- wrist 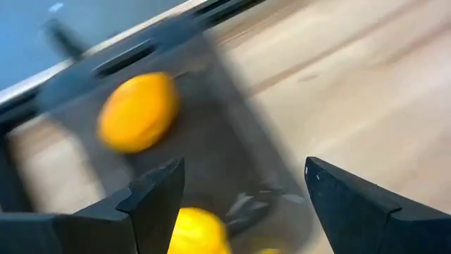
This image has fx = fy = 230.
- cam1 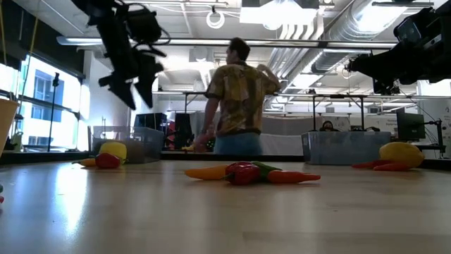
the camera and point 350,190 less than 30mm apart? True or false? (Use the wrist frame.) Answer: False
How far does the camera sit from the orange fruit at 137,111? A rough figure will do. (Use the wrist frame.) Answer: 196mm
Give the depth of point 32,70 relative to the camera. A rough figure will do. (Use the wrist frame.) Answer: 257mm
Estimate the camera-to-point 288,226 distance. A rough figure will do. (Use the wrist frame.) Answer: 229mm
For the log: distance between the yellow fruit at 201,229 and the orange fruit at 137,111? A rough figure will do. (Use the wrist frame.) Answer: 112mm
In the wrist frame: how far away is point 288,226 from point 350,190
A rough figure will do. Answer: 176mm
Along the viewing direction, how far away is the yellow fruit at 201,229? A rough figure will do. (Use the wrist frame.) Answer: 184mm
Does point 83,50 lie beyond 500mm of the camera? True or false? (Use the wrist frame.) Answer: False
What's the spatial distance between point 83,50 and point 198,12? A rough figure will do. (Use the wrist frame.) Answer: 140mm
